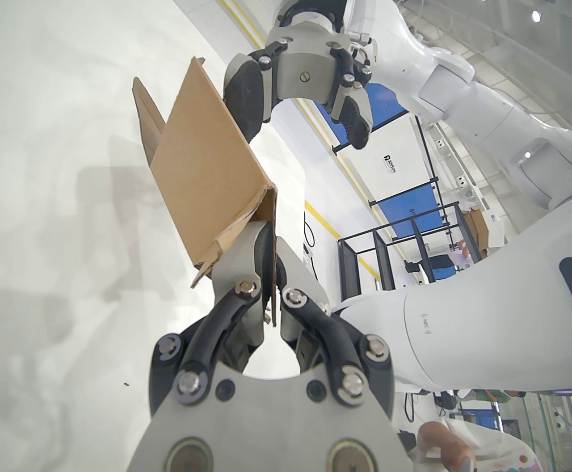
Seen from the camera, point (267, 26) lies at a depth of 222.9 centimeters.
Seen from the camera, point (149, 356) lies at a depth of 20.5 centimeters.
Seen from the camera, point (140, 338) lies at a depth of 20.4 centimeters.
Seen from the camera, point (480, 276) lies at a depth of 36.4 centimeters.
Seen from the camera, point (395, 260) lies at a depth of 398.8 centimeters.
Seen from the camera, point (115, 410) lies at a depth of 17.0 centimeters.
